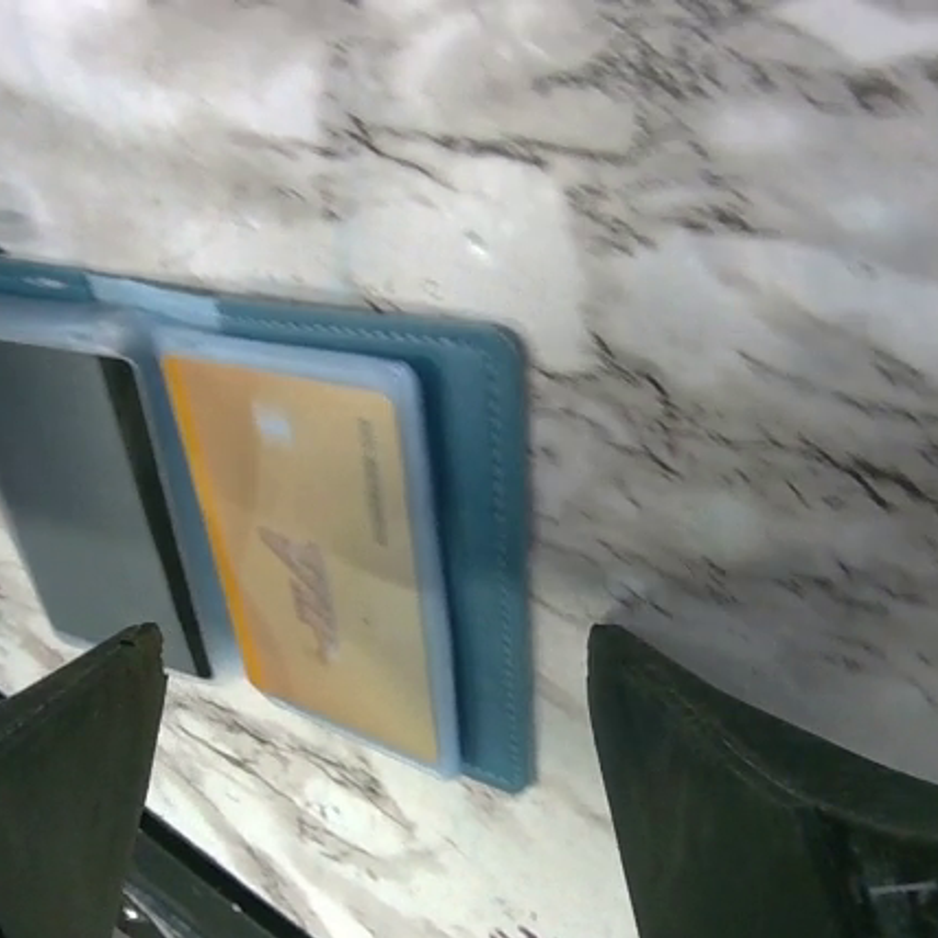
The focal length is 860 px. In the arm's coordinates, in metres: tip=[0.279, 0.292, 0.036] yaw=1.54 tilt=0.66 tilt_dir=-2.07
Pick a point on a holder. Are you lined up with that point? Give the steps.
Holder: pixel (494, 548)
Where the gripper would land if lowered straight down: (420, 601)
Gap right in the image ≈ 0.011 m
Gap up in the image ≈ 0.011 m
Image right, in the arm's axes = (cos(yaw), sin(yaw)) = (cos(1.54), sin(1.54)) = (0.031, 1.000)
Image up, in the arm's axes = (-sin(yaw), cos(yaw)) = (-1.000, 0.031)
Move = gap right * image right + gap up * image up = 0.011 * (0.031, 1.000) + 0.011 * (-1.000, 0.031) = (-0.011, 0.011) m
Target = tip + move = (0.279, 0.292) + (-0.011, 0.011) = (0.268, 0.303) m
Length of the move = sqrt((-0.011)^2 + 0.011^2) = 0.016 m
Lined up (within 0.02 m)? 0.016 < 0.02, so yes
